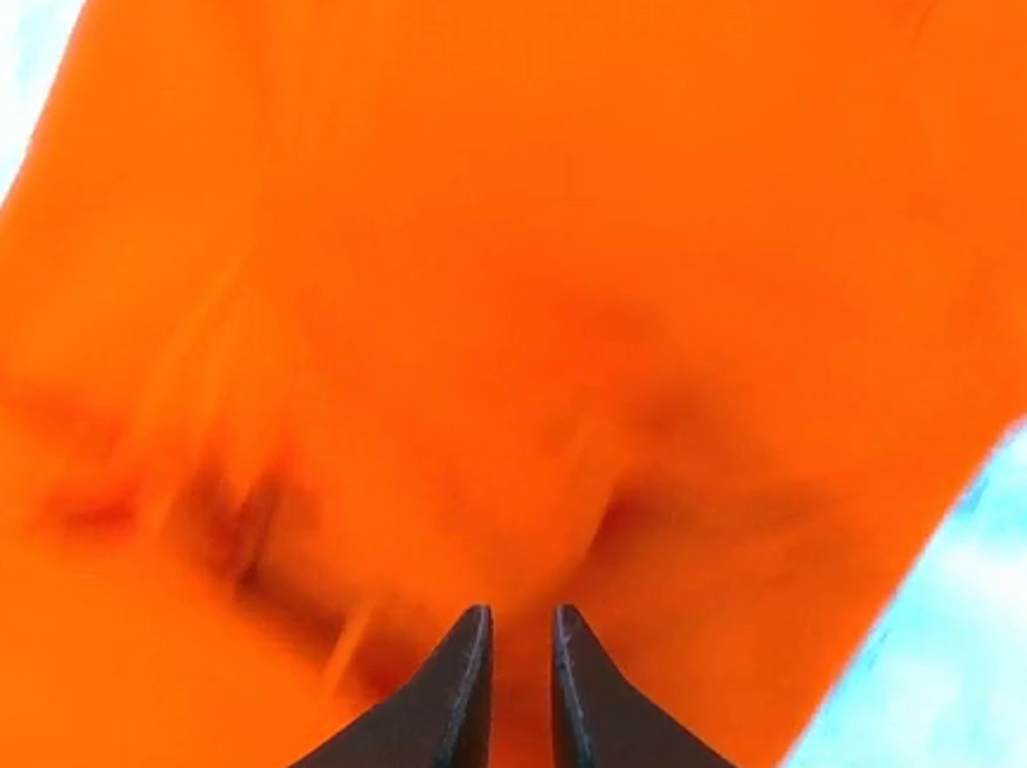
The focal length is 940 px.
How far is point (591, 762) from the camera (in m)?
0.09
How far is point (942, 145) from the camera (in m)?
0.19
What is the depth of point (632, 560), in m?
0.20
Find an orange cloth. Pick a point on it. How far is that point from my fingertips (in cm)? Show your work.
Where the fingertips would meet: pixel (518, 626), depth ≈ 14.9 cm
Orange cloth: pixel (617, 271), depth ≈ 20.0 cm
Forward = object depth - fingertip depth = 20.0 - 14.9 = 5.1 cm
Right of the fingertips ≈ 2.1 cm
Down from the fingertips ≈ -6.9 cm
Distance = sqrt(forward^2 + right^2 + down^2) = sqrt(5.1^2 + 2.1^2 + (-6.9)^2) = 8.8 cm
